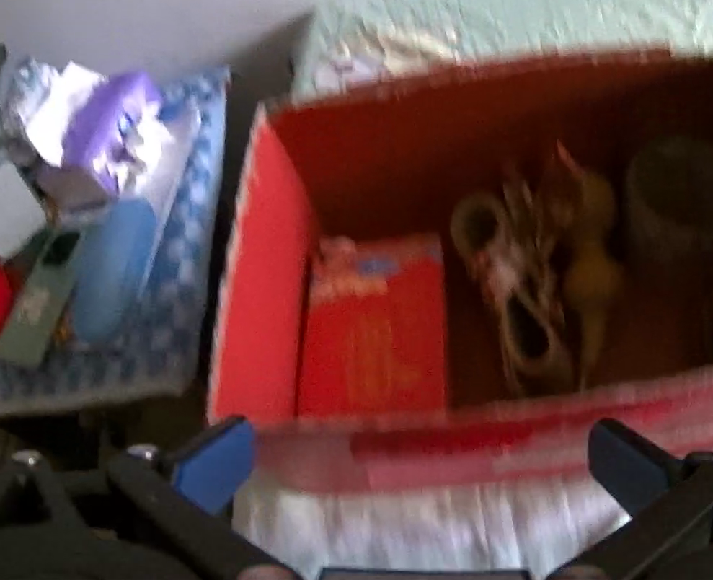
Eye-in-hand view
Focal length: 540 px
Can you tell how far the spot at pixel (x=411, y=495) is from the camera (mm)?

About 276 millimeters

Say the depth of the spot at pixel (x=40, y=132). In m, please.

About 0.46 meters

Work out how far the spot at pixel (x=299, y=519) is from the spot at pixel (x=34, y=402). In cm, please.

About 28 centimeters

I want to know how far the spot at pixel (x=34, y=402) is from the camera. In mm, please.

About 402 millimeters

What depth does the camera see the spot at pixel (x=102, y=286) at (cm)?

About 42 centimeters

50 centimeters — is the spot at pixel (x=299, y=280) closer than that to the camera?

Yes

